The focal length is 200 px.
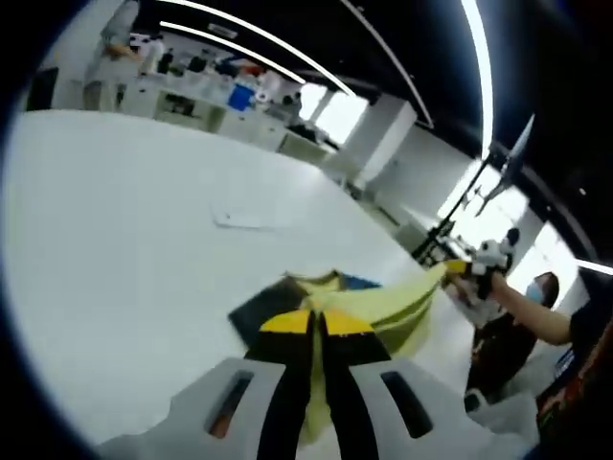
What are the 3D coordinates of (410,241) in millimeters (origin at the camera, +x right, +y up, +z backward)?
(1133, -200, -2221)

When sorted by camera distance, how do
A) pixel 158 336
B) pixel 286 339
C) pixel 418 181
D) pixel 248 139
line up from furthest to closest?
pixel 418 181 → pixel 248 139 → pixel 158 336 → pixel 286 339

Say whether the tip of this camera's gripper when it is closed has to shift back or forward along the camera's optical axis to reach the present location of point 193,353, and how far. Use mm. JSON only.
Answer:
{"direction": "forward", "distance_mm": 25}

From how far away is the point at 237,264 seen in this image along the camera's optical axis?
0.290 meters

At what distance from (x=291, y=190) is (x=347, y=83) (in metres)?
5.414

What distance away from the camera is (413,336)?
0.338m

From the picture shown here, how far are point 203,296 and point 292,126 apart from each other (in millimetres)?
2644

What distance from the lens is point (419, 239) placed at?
7.048ft

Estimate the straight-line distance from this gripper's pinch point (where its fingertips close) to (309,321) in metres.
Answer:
0.025

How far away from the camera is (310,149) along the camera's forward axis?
8.564 feet

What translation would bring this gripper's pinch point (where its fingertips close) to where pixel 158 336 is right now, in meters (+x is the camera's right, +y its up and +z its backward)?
(-0.156, -0.063, -0.012)

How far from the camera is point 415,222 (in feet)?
6.793

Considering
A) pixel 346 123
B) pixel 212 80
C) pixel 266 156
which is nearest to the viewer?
pixel 266 156

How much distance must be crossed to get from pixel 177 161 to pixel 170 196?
0.174 m

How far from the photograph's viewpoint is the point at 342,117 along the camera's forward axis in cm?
489.0

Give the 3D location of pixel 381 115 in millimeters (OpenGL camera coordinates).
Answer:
(1427, 2334, -3724)

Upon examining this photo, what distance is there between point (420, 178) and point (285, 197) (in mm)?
4407

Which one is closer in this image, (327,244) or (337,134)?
(327,244)

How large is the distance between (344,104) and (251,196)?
556.2 centimetres

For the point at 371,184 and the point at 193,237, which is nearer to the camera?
the point at 193,237

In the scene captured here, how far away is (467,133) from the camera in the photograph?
297.4 cm

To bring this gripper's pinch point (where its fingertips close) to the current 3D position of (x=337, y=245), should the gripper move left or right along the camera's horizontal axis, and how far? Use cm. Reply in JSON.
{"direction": "right", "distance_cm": 6.1}

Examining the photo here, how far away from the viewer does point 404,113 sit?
3546mm

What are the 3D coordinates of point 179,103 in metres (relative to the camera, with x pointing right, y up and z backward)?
(-2.720, 2.436, -2.875)

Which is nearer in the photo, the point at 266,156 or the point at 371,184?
the point at 266,156

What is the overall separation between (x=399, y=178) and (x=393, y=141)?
0.928 m

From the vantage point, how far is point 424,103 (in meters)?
3.216
